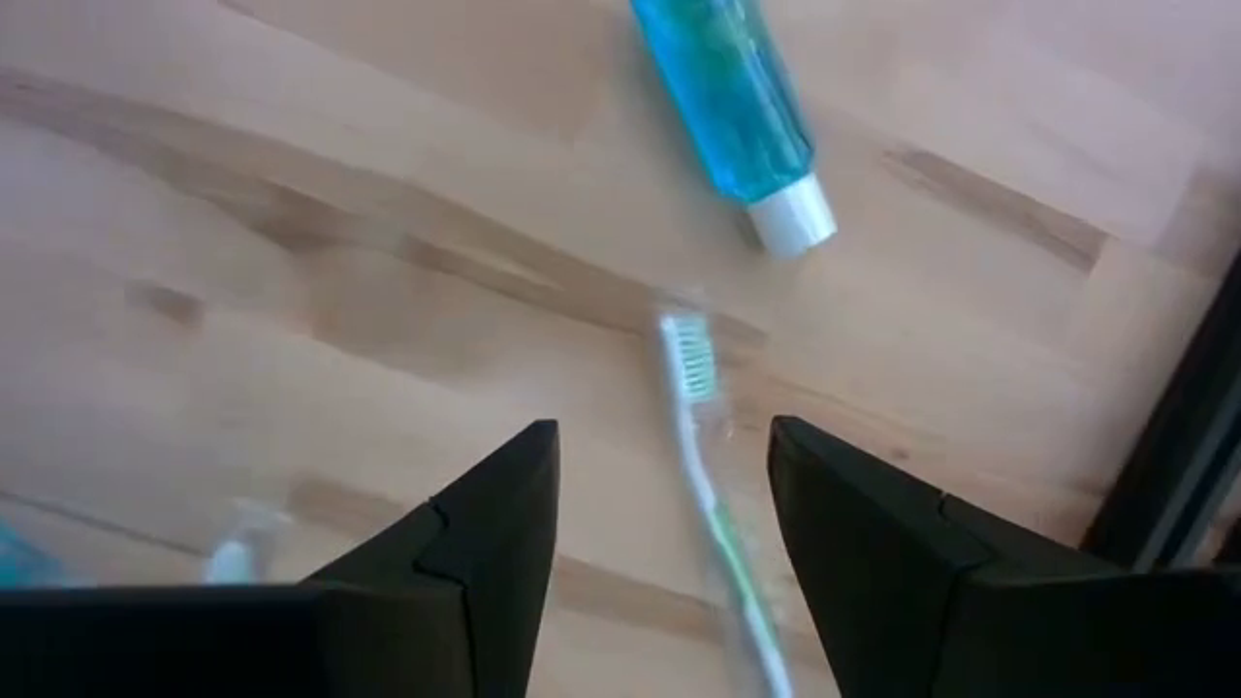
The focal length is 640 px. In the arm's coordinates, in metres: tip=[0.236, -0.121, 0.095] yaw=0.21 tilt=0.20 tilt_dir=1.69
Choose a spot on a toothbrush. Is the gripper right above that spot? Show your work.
Toothbrush: pixel (683, 326)
Going straight down, the gripper lands at: (642, 350)
Gap right in the image ≈ 0.013 m
Gap up in the image ≈ 0.008 m
Image right, in the arm's axes = (cos(yaw), sin(yaw)) = (cos(0.21), sin(0.21)) = (0.978, 0.208)
Image up, in the arm's axes = (-sin(yaw), cos(yaw)) = (-0.208, 0.978)
Move = gap right · image right + gap up · image up = 0.013 · (0.978, 0.208) + 0.008 · (-0.208, 0.978) = (0.011, 0.011) m
Target = tip + move = (0.236, -0.121) + (0.011, 0.011) = (0.247, -0.110) m
Length of the move = √(0.011² + 0.011²) = 0.016 m
Lined up (within 0.02 m)? 0.016 < 0.02, so yes
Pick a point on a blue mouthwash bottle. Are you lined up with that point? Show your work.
Blue mouthwash bottle: pixel (708, 39)
Going straight down, the gripper lands at: (642, 350)
Gap right in the image ≈ 0.017 m
Gap up in the image ≈ 0.094 m
Image right, in the arm's axes = (cos(yaw), sin(yaw)) = (cos(0.21), sin(0.21)) = (0.978, 0.208)
Image up, in the arm's axes = (-sin(yaw), cos(yaw)) = (-0.208, 0.978)
Move = gap right · image right + gap up · image up = 0.017 · (0.978, 0.208) + 0.094 · (-0.208, 0.978) = (-0.003, 0.095) m
Target = tip + move = (0.236, -0.121) + (-0.003, 0.095) = (0.233, -0.026) m
Length of the move = √((-0.003)² + 0.095²) = 0.095 m
Lined up (within 0.02 m)? 0.095 ≥ 0.02, so no
